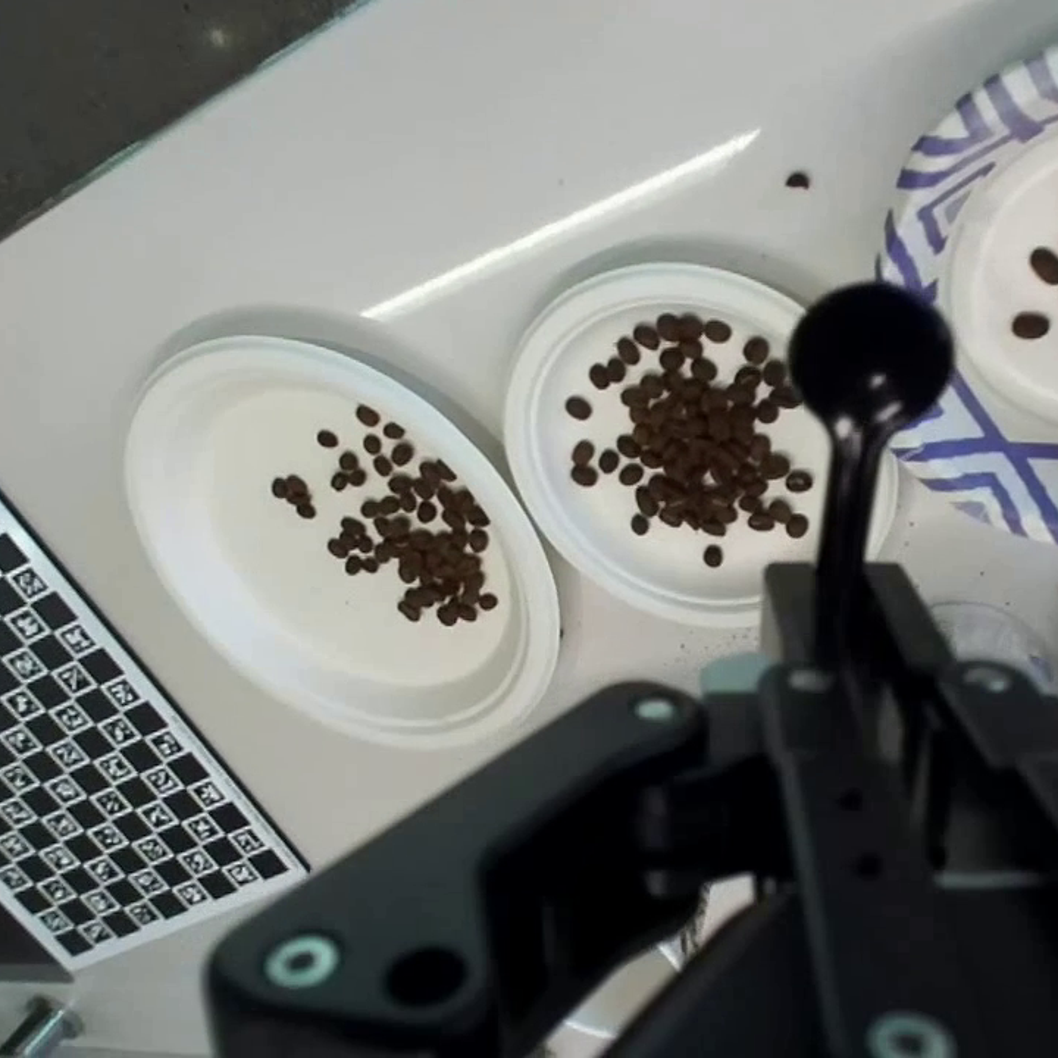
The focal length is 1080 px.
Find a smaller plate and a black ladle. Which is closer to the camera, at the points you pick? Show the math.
Smaller plate: pixel (304, 622), depth ≈ 53.7 cm
Black ladle: pixel (872, 343), depth ≈ 14.1 cm
Comparison: 14.1 < 53.7
Answer: black ladle
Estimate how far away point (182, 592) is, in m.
0.53
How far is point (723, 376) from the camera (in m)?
0.39
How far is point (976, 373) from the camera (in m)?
0.35
